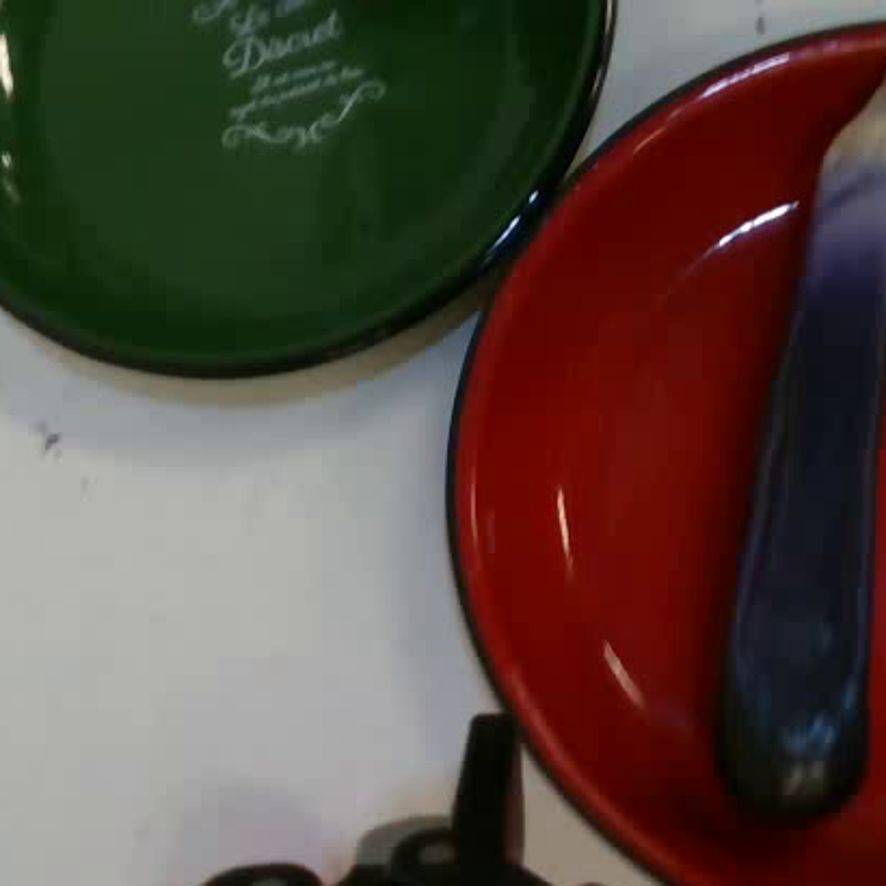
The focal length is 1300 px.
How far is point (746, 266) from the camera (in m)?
0.38
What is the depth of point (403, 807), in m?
0.38
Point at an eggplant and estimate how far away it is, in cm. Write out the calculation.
Position in the image: (824, 521)
Edges: (783, 820), (862, 107)
Size in the image = √((862 - 783)² + (820 - 107)²) = 717 px
Real size ≈ 18.9 cm
Depth = focal length · real size / size in the image = 1300 · 18.9 / 717 = 34.3 cm
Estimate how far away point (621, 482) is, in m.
0.38
